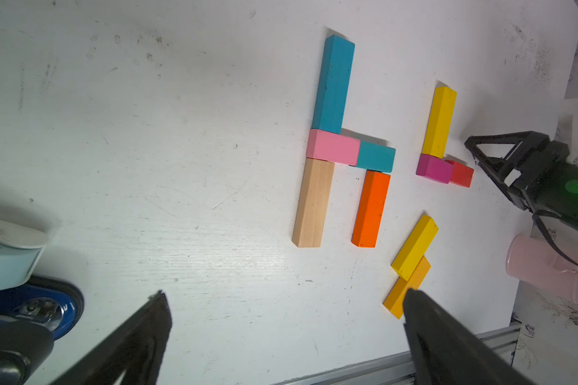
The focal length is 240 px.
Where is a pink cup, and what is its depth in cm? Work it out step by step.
Location: (536, 265)
Endpoints: (542, 289), (558, 254)
Apparent span = √((558 − 542)² + (289 − 254)²) = 38 px
True span ≈ 7.5 cm
Depth = focal length × true span ÷ apparent span = 240 × 7.5 ÷ 38 = 47.4 cm
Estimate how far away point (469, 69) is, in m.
0.37
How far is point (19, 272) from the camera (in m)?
0.15
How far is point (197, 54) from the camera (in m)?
0.20
